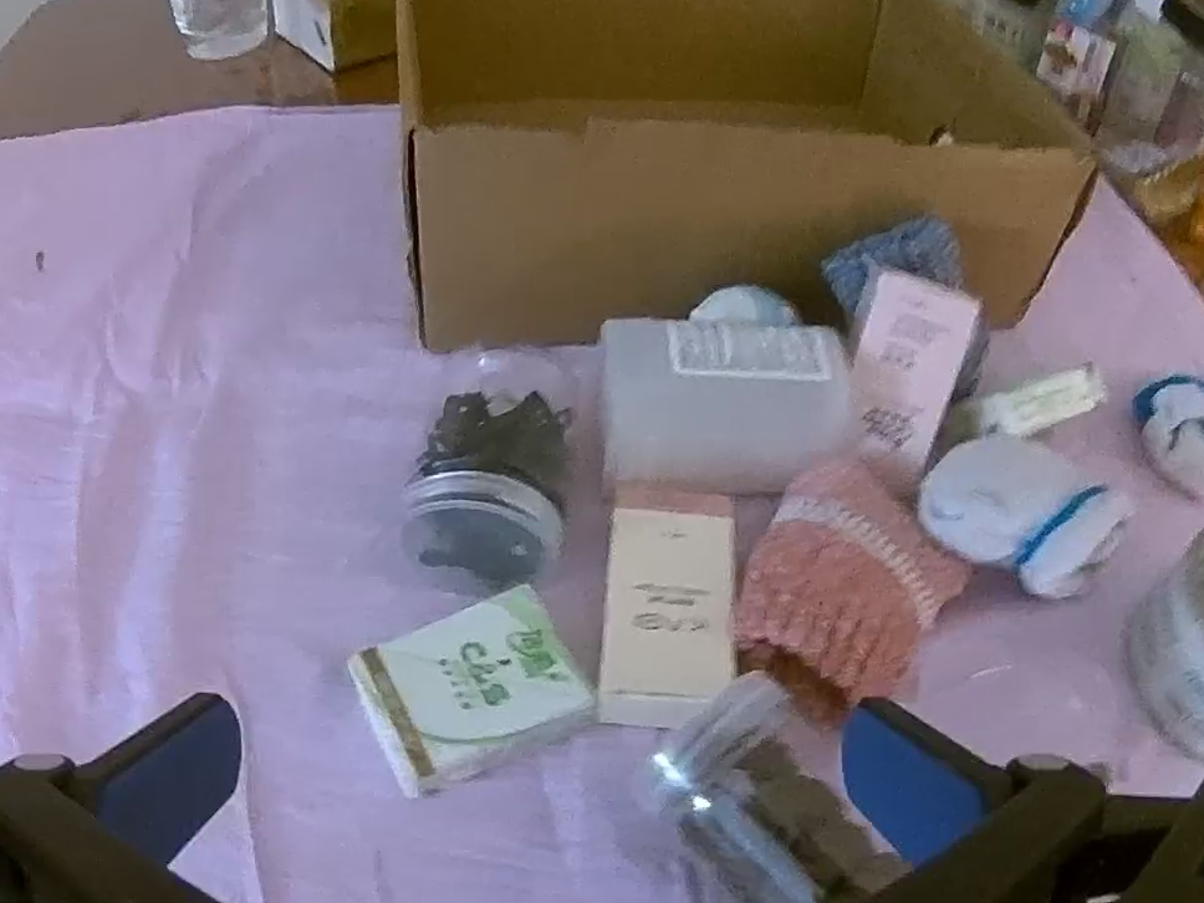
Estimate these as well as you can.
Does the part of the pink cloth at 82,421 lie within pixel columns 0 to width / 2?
yes

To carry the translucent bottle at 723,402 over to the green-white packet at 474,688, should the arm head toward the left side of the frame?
yes

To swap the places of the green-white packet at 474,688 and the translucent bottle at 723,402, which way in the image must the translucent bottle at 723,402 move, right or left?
left

